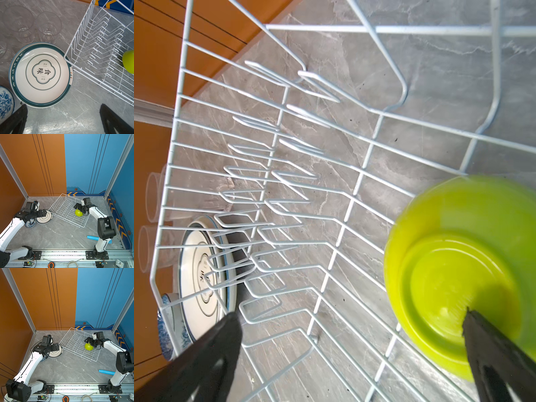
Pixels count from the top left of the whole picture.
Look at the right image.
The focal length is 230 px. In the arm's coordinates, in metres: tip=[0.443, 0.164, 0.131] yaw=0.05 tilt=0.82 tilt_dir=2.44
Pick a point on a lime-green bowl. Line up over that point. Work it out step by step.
Lime-green bowl: pixel (490, 271)
Where the gripper would land: (389, 297)
Error right in the picture ~ 0.048 m
Error up in the picture ~ 0.022 m
Picture right, in the arm's axes = (cos(yaw), sin(yaw)) = (cos(0.05), sin(0.05)) = (0.999, 0.050)
Picture up, in the arm's axes = (-sin(yaw), cos(yaw)) = (-0.050, 0.999)
Move = error right * picture right + error up * picture up = 0.048 * (0.999, 0.050) + 0.022 * (-0.050, 0.999) = (0.047, 0.024) m
New position = tip + move = (0.443, 0.164) + (0.047, 0.024) = (0.490, 0.188) m
Distance to move = sqrt(0.047**2 + 0.024**2) = 0.053 m
Lined up already (within 0.02 m)? 0.053 >= 0.02, so no
